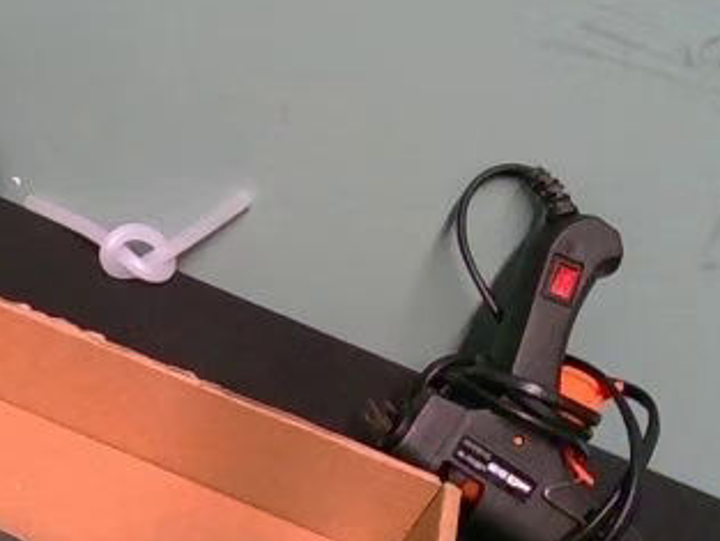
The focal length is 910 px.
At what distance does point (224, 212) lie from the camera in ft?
1.130

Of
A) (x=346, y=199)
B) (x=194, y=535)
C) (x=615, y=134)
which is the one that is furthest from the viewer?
(x=346, y=199)

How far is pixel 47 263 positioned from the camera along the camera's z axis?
0.345 m

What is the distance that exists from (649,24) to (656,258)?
76 mm

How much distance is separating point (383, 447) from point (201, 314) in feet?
0.340

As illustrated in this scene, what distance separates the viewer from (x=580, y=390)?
0.967 feet

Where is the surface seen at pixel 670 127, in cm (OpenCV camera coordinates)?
(9.2, -4.2, 29.6)

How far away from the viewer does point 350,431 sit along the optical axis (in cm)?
32.2

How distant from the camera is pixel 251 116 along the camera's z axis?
1.071 ft

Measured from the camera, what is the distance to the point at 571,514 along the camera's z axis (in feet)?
0.913

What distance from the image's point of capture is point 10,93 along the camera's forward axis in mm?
347

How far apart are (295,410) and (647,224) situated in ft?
0.431

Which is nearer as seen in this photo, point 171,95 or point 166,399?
point 166,399

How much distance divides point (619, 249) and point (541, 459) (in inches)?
2.74

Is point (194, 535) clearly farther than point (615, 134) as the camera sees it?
No

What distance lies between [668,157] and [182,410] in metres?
0.169

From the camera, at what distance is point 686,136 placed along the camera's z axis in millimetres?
297

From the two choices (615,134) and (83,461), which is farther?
(615,134)

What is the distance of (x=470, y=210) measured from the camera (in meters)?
0.324

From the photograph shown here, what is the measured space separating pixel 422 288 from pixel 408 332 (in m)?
0.021

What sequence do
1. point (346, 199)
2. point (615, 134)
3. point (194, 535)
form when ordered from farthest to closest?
point (346, 199)
point (615, 134)
point (194, 535)

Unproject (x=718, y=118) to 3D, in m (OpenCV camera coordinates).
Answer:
(0.104, -0.044, 0.292)

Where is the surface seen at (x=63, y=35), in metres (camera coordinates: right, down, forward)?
(-0.109, -0.086, 0.330)
